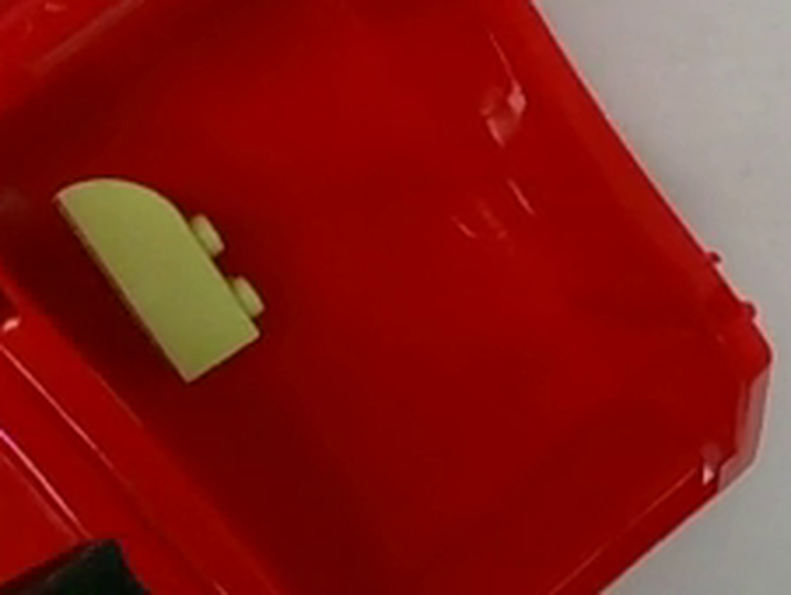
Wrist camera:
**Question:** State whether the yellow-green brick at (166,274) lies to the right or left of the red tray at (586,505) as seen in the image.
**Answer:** Left.

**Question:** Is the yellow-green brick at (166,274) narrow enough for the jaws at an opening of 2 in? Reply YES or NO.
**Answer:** YES.

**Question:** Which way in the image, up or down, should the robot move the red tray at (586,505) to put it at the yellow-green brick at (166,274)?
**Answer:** Up.

